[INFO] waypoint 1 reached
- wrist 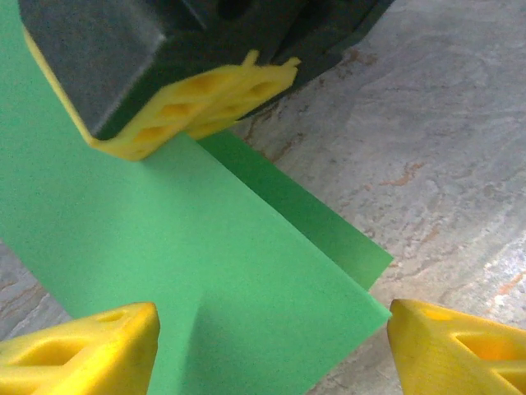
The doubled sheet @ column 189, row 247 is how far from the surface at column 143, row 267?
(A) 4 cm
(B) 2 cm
(B) 2 cm
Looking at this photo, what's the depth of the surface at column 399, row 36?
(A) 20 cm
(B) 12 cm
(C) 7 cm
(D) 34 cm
(B) 12 cm
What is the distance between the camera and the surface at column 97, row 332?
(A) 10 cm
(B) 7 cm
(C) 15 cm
(B) 7 cm
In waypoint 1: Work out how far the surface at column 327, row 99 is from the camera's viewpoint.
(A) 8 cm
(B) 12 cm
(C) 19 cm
(B) 12 cm
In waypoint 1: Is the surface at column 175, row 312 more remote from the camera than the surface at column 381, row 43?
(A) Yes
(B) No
(B) No
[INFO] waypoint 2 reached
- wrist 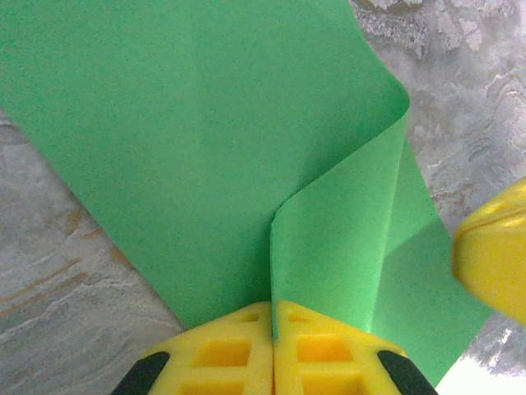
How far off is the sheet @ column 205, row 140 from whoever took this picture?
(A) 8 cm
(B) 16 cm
(A) 8 cm
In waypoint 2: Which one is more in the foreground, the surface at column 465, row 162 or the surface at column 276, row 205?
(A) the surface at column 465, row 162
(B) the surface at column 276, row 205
(B) the surface at column 276, row 205
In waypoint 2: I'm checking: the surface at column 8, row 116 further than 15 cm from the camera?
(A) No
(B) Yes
(A) No
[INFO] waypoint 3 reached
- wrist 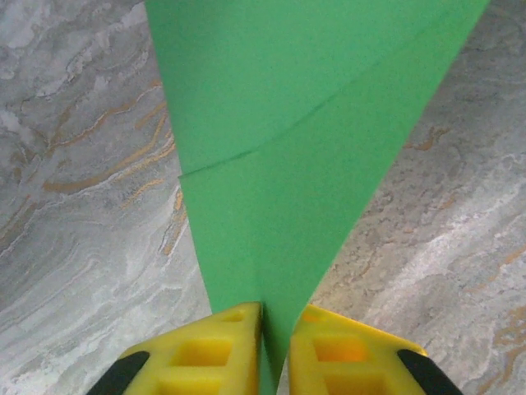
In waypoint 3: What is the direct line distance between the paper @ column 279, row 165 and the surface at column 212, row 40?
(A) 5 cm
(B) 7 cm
(A) 5 cm
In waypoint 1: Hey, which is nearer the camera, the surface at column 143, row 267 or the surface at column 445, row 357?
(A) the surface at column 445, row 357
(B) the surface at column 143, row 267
(A) the surface at column 445, row 357
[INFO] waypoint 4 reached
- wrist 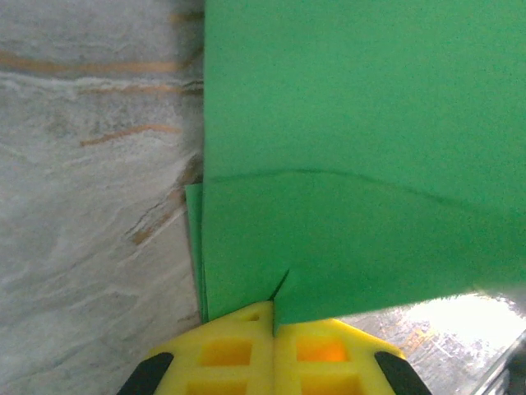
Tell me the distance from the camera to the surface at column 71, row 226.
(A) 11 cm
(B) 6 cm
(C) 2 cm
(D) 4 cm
(B) 6 cm
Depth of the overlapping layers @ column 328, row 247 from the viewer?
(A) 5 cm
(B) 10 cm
(B) 10 cm
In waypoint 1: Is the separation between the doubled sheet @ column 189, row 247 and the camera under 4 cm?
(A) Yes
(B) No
(B) No
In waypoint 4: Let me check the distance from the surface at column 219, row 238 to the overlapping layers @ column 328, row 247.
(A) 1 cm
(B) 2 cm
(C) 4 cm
(C) 4 cm
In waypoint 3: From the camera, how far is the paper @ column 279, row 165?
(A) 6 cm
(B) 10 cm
(B) 10 cm
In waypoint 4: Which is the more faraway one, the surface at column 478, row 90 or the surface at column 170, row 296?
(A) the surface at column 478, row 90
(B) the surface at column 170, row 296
(A) the surface at column 478, row 90
